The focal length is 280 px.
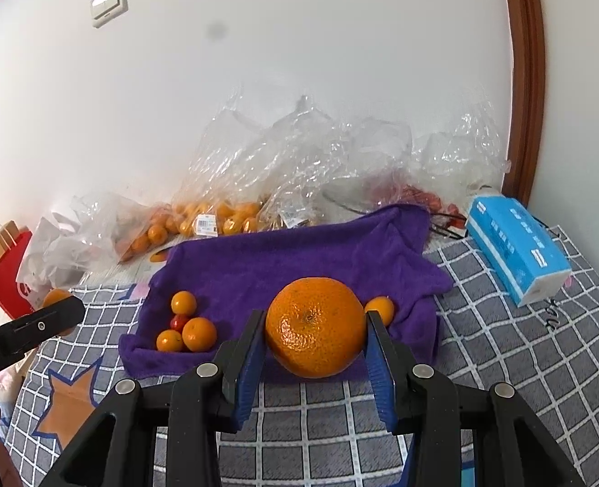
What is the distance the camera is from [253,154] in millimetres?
455

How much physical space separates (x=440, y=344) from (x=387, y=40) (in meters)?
0.471

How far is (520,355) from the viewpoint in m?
0.204

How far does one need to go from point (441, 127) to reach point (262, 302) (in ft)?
1.471

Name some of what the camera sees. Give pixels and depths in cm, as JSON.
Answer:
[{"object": "purple towel", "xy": [310, 251], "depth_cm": 40.2}]

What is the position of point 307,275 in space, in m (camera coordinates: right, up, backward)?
(0.010, -0.042, -0.368)

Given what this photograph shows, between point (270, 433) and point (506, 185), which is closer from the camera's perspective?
point (270, 433)

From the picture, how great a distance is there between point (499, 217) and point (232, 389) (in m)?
0.362

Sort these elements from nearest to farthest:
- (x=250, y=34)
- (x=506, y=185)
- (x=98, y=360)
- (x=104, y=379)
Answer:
(x=104, y=379)
(x=98, y=360)
(x=250, y=34)
(x=506, y=185)

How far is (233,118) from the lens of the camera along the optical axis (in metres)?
0.377

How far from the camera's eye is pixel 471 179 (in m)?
0.425

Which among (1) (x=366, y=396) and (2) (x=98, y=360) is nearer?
(1) (x=366, y=396)

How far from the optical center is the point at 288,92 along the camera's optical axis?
43.6 centimetres

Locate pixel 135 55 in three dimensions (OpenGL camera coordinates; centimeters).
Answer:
(-31.6, 35.2, -37.1)

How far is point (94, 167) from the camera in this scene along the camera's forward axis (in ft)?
1.643

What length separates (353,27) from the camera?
36.2 centimetres

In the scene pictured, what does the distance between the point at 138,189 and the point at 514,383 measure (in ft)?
2.344

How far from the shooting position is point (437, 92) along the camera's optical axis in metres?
0.419
